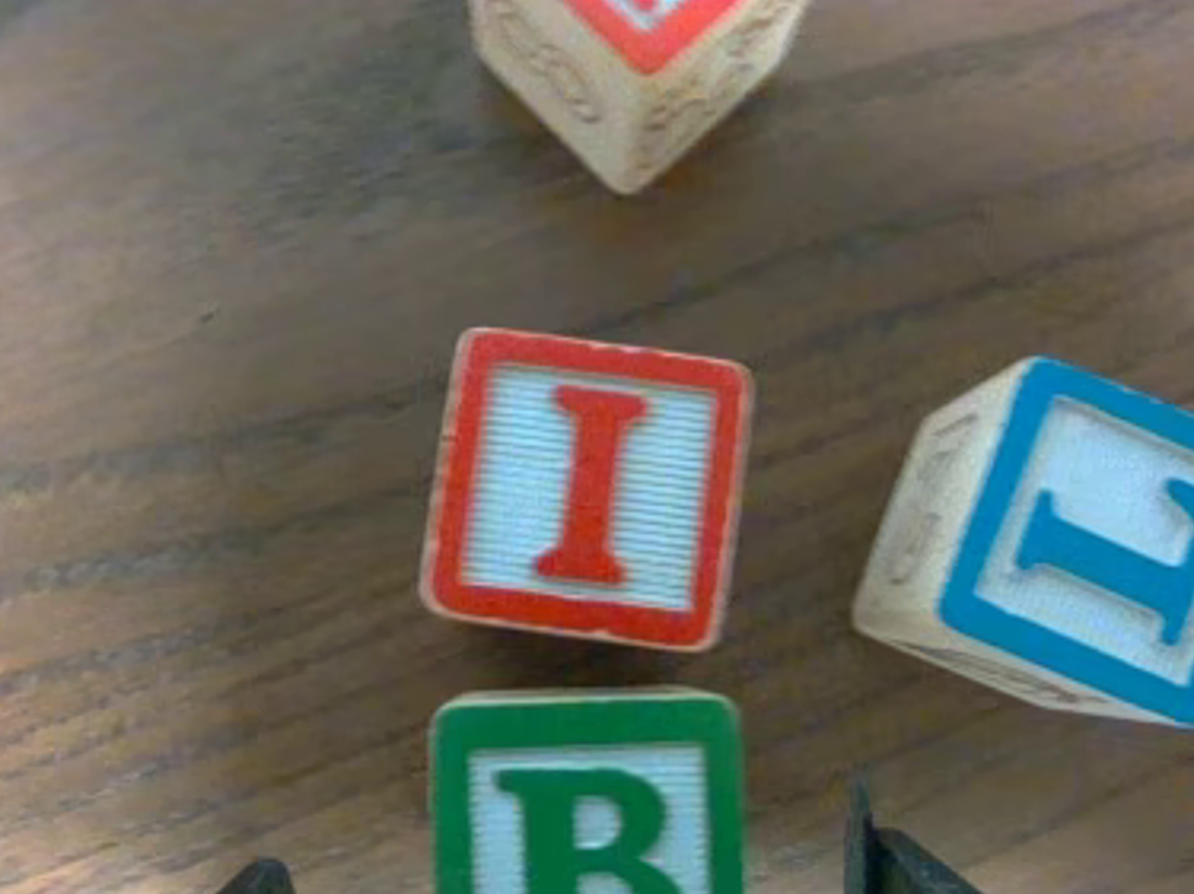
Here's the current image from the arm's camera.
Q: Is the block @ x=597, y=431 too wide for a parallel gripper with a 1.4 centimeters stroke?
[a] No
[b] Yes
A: b
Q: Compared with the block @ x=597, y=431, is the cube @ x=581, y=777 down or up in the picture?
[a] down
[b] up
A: a
